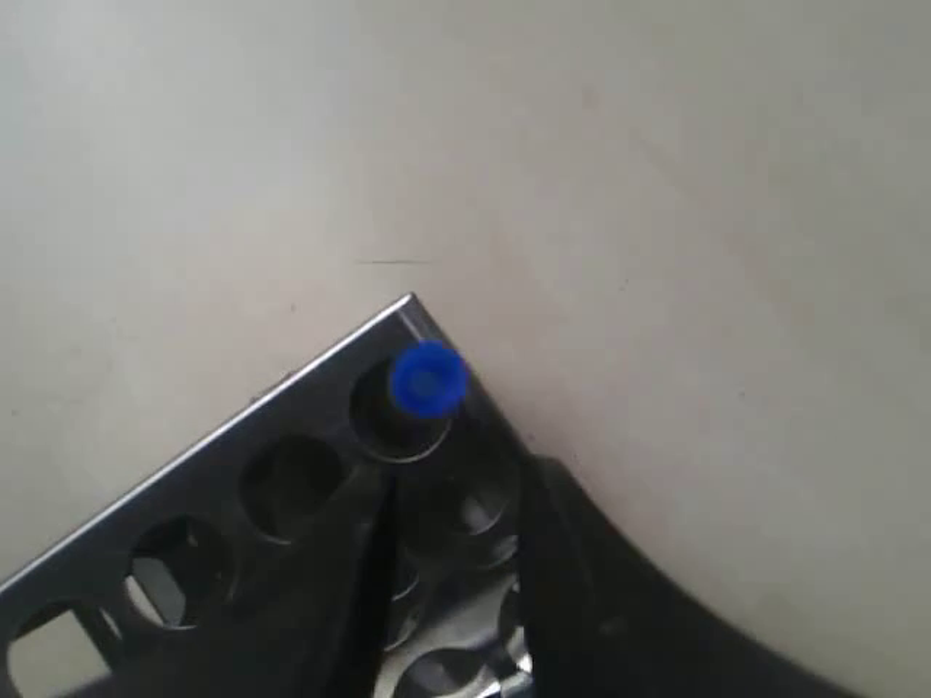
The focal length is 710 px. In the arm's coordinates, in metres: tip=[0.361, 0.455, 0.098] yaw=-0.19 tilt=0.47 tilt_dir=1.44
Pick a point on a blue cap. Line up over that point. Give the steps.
Blue cap: pixel (428, 384)
Where the gripper would land: (462, 489)
Offset right in the picture ≈ -0.007 m
Offset up in the picture ≈ 0.020 m
Picture right, in the arm's axes = (cos(yaw), sin(yaw)) = (cos(-0.19), sin(-0.19)) = (0.982, -0.189)
Picture up, in the arm's axes = (-sin(yaw), cos(yaw)) = (0.189, 0.982)
Move = offset right × picture right + offset up × picture up = -0.007 × (0.982, -0.189) + 0.020 × (0.189, 0.982) = (-0.003, 0.021) m
Goal = tip + move = (0.361, 0.455) + (-0.003, 0.021) = (0.358, 0.476) m
Length of the move = √((-0.003)² + 0.021²) = 0.021 m
Lined up already (within 0.02 m)? 0.021 ≥ 0.02, so no
